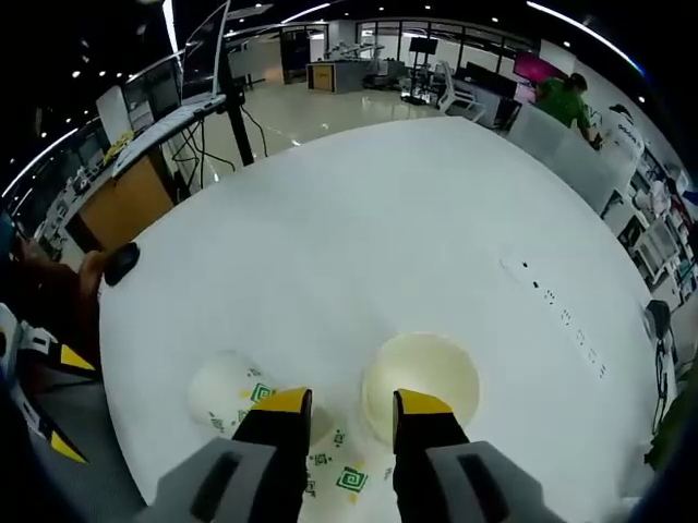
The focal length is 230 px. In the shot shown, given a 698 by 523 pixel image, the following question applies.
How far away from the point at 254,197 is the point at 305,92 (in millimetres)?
4746

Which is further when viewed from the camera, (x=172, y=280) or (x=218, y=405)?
(x=172, y=280)

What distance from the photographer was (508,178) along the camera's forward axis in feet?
1.277

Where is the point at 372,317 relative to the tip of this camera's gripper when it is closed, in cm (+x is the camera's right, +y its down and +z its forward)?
(1.0, -1.6, 9.5)

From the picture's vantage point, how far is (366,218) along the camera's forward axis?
29.8 centimetres

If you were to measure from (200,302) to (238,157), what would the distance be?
2.177m

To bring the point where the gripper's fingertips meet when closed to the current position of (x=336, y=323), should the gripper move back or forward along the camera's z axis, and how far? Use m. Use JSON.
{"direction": "forward", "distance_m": 0.092}

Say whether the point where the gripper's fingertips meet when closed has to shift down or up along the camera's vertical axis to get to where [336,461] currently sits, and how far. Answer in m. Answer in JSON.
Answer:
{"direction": "down", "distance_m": 0.057}

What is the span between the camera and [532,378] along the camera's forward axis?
177 millimetres

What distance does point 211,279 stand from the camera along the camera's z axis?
24.7cm

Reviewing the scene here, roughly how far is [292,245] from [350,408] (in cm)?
19.5

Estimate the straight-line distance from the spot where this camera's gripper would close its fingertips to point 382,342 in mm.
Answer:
84

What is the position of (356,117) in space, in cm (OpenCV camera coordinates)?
(6.1, -198.7, 230.9)

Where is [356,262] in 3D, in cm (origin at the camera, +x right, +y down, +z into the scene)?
(0.6, -1.8, 25.9)

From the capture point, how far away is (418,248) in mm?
270

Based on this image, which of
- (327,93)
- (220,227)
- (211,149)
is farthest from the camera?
(327,93)

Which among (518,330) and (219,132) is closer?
(518,330)

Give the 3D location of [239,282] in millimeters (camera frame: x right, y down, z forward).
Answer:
(-130, 6, 244)

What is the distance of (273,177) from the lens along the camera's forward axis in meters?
0.361

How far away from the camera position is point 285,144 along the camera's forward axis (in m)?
1.883

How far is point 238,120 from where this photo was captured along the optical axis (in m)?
0.441

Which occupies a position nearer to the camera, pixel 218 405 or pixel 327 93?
pixel 218 405

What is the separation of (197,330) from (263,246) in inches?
5.19

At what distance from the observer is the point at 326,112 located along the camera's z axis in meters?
2.426

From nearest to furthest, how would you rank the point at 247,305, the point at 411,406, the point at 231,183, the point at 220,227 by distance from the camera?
1. the point at 411,406
2. the point at 247,305
3. the point at 220,227
4. the point at 231,183

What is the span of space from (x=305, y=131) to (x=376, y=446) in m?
2.615

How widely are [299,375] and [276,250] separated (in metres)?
0.152
